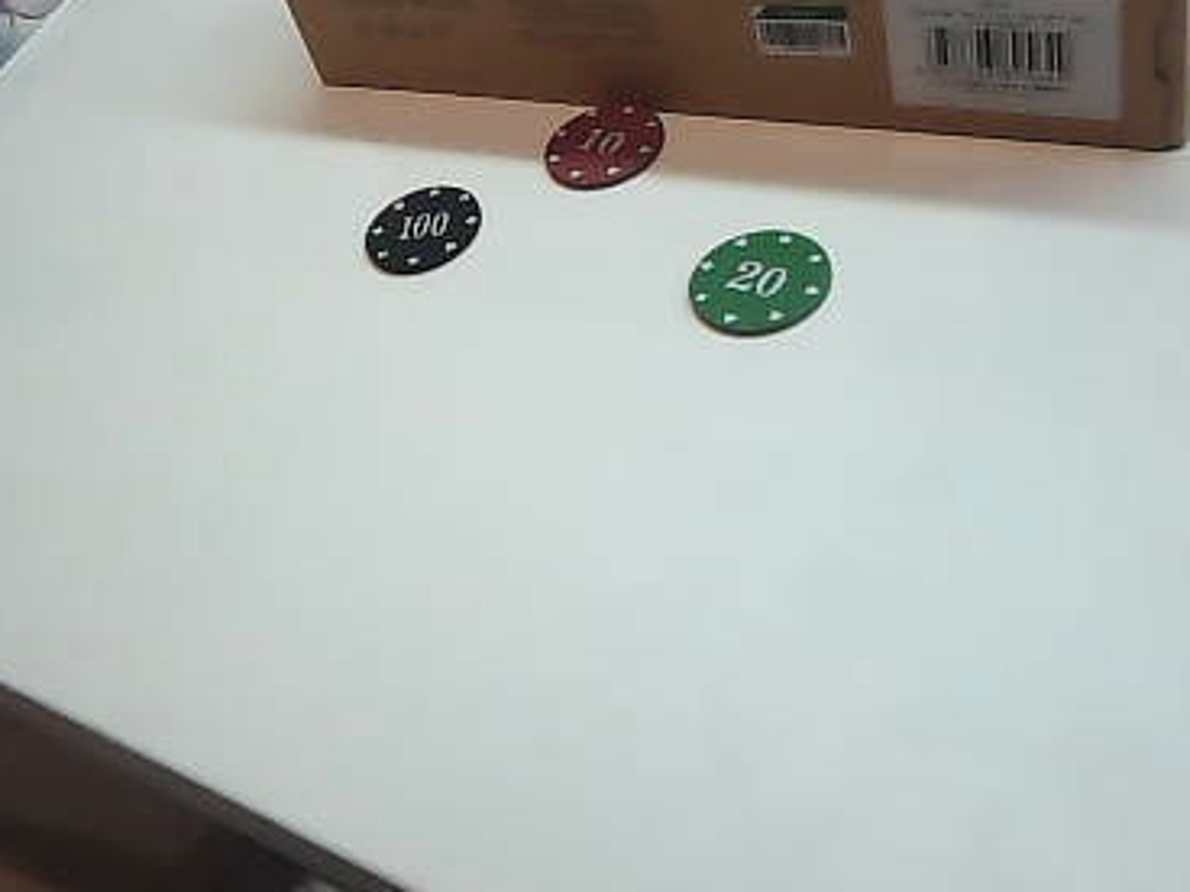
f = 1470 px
Q: Can the hand, opened 7.9 cm, get around the green chip at pixel (758,282)?
[1] Yes
[2] No
A: [1] Yes
Q: Tell me which of the dark red chip at pixel (612,140) and the green chip at pixel (758,282) sits nearer to the lens.
[1] the green chip
[2] the dark red chip
A: [1] the green chip
Q: In the actual world, the green chip at pixel (758,282) is how far from the dark red chip at pixel (612,140)?
[1] 8.5 cm
[2] 2.6 cm
[3] 4.8 cm
A: [1] 8.5 cm
